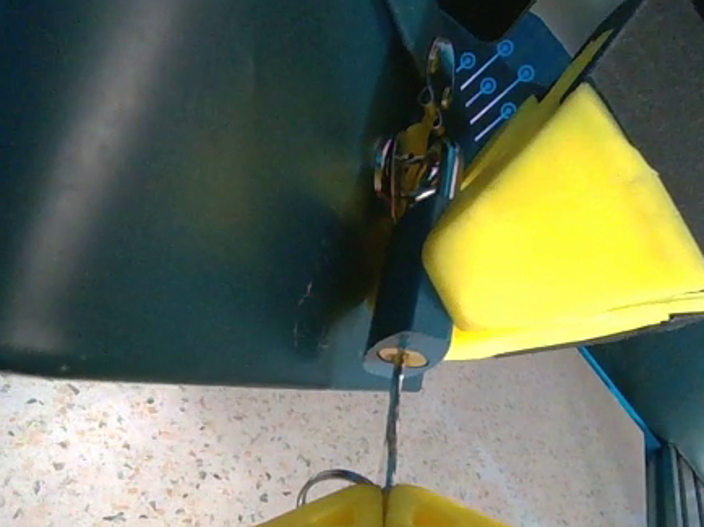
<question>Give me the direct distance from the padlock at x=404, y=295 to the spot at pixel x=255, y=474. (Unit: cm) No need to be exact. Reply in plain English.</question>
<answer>16 cm or so.</answer>
